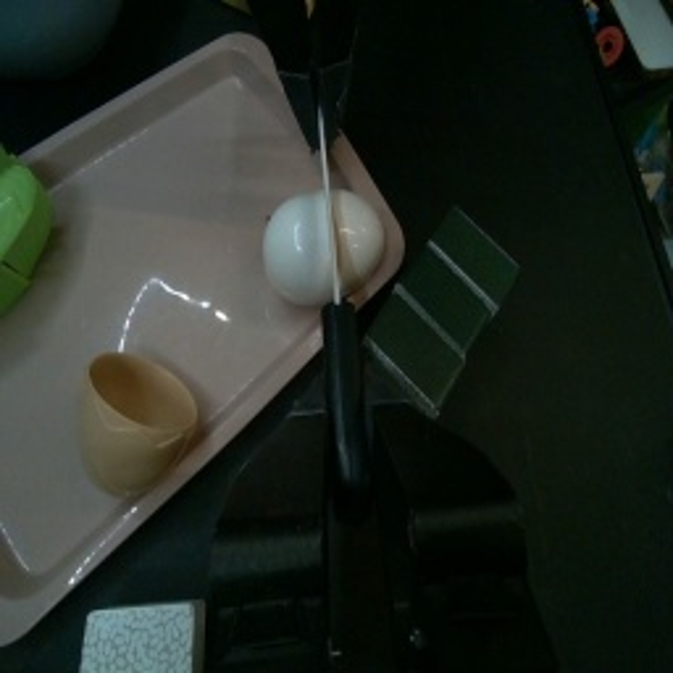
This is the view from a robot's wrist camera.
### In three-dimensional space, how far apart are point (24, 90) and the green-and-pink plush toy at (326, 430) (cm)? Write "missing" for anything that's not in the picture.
missing

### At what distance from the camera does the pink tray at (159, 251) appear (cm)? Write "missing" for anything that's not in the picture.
20.8

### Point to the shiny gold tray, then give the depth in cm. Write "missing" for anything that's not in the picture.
missing

